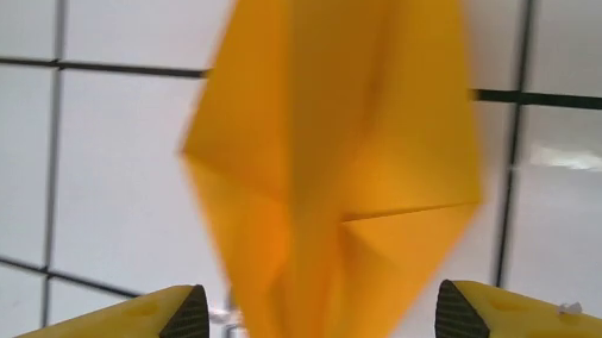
How far is the dart located at column 337, row 141 laterally from where the fingertips are? (Unit: mm) Roughly is fine.
Answer:
right by 6 millimetres
By how much should the gripper move forward to bring its tips level with the dart located at column 337, row 141? (Unit: mm) Roughly is fine.
Answer:
68 millimetres
